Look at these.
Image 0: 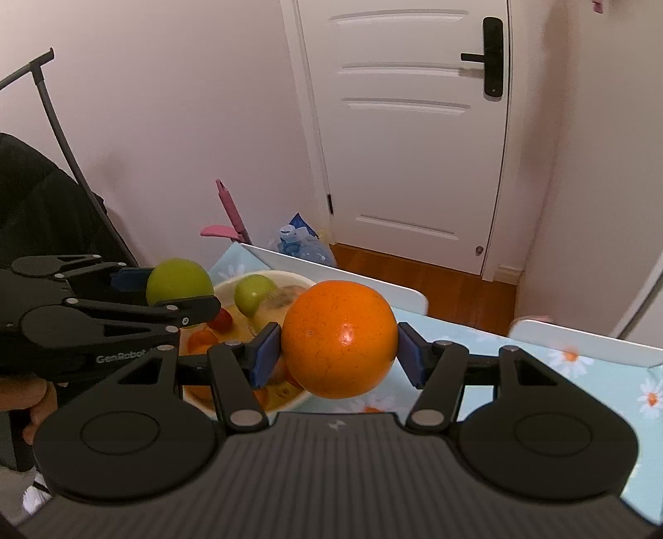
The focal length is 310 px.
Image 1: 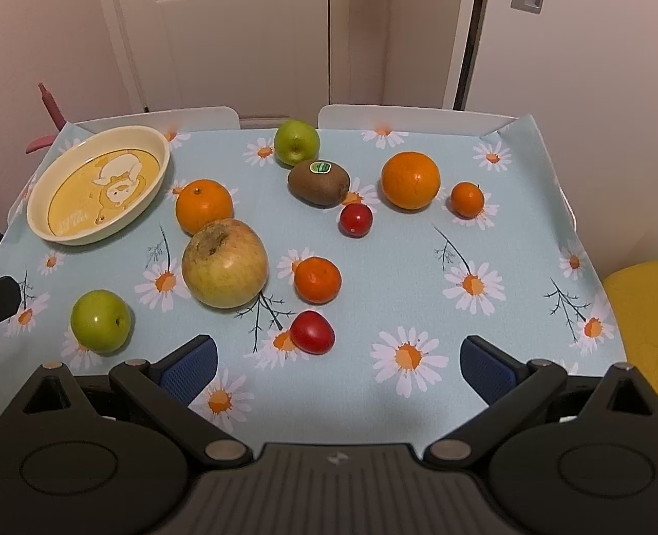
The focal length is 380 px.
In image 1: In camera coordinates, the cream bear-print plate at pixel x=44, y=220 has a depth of 0.373 metres.
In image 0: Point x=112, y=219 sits 0.629 metres from the camera.
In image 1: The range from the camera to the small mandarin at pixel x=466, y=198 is 0.367 metres.
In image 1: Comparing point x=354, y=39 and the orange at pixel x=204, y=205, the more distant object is point x=354, y=39.
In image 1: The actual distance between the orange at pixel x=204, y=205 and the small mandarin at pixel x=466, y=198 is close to 0.258 metres.
